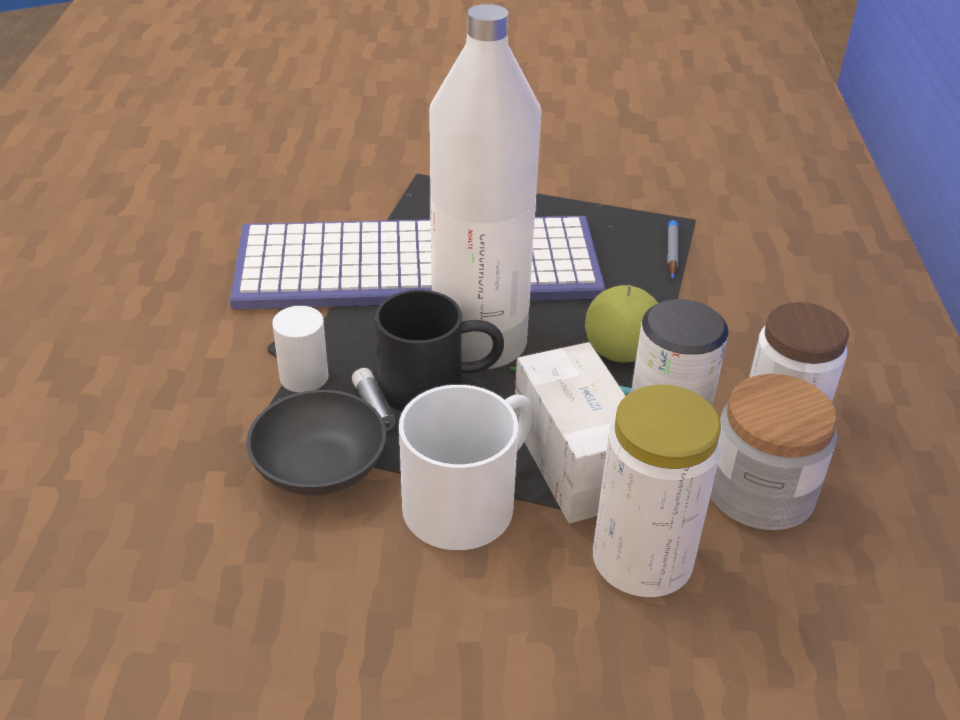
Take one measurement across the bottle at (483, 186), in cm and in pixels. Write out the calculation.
True size ≈ 8.5 cm
Opposite edges: (430, 186), (536, 186)
Size in pixels = 536 - 430 = 106 px
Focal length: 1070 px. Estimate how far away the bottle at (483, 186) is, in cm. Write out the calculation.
Depth = focal length * true size / size in pixels = 1070 * 8.5 / 106 = 85.8 cm
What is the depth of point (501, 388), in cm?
94.2
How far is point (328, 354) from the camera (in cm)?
97.3
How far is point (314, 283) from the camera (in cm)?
102.5
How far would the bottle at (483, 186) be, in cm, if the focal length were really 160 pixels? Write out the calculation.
Depth = focal length * true size / size in pixels = 160 * 8.5 / 106 = 12.8 cm
